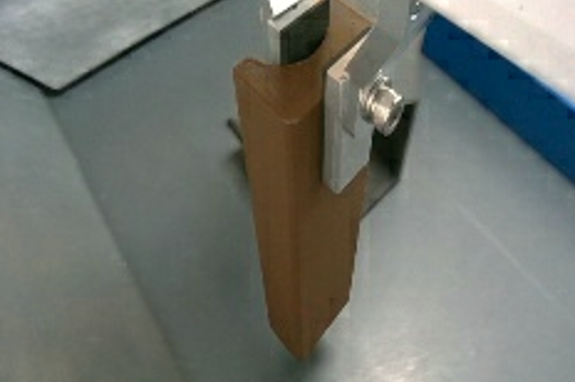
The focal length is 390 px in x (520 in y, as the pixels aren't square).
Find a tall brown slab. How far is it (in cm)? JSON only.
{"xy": [306, 231], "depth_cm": 16.7}
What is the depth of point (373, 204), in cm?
34.2
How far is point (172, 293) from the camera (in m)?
0.312
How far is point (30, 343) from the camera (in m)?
0.224
